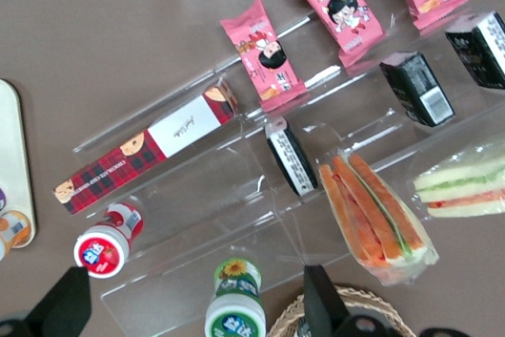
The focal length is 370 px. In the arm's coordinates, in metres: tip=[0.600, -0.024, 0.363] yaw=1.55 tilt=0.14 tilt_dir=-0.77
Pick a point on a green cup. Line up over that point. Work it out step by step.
Green cup: pixel (235, 319)
Spot straight below the gripper: (242, 121)
Error right in the picture ≈ 0.003 m
Error up in the picture ≈ -0.137 m
Picture right, in the arm's axes = (cos(yaw), sin(yaw)) = (cos(1.55), sin(1.55)) = (0.021, 1.000)
Picture up, in the arm's axes = (-sin(yaw), cos(yaw)) = (-1.000, 0.021)
Move = error right · picture right + error up · picture up = 0.003 · (0.021, 1.000) + (-0.137) · (-1.000, 0.021) = (0.137, 0.000) m
Target = tip + move = (0.600, -0.024) + (0.137, 0.000) = (0.737, -0.024) m
Distance to move = √(0.137² + 0.000²) = 0.137 m
Already lined up (within 0.02 m)? 0.137 ≥ 0.02, so no
